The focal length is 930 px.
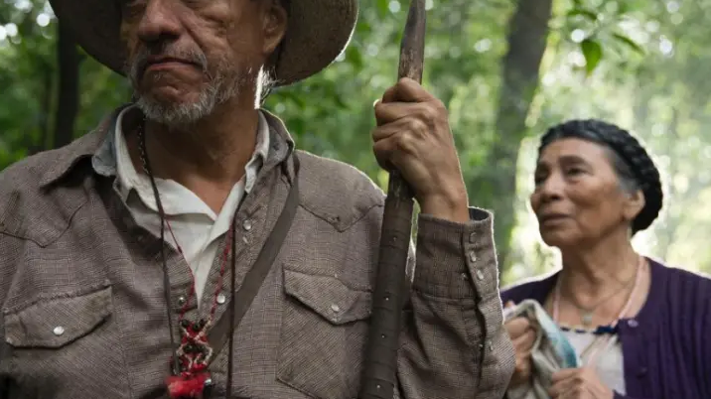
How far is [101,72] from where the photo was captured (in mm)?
8831

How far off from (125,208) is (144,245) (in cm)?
11

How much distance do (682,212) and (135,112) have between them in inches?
1887

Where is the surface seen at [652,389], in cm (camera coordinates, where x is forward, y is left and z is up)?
(352, -111, -71)

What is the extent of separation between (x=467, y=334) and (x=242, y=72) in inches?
37.7

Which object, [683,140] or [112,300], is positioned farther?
[683,140]

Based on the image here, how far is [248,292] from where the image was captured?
7.81 feet

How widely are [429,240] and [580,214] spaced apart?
1636 mm

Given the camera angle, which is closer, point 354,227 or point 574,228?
point 354,227

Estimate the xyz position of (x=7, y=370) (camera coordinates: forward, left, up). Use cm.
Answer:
(220, 83, -41)

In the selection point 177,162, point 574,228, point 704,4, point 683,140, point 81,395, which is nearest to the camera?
point 81,395

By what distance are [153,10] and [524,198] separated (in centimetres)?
942

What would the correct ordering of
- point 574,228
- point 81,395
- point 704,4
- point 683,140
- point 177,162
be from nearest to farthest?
point 81,395 < point 177,162 < point 574,228 < point 704,4 < point 683,140

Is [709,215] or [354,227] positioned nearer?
[354,227]

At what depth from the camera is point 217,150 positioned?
2.64 metres

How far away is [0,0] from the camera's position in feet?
32.8

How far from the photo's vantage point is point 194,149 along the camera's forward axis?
2.62 m

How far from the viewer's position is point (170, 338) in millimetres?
2288

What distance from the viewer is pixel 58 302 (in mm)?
2249

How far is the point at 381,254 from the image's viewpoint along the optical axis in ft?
8.05

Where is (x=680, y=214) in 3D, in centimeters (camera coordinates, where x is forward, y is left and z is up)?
(4714, -1630, -76)

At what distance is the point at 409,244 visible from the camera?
253 centimetres

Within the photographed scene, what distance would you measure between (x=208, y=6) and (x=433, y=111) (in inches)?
27.1
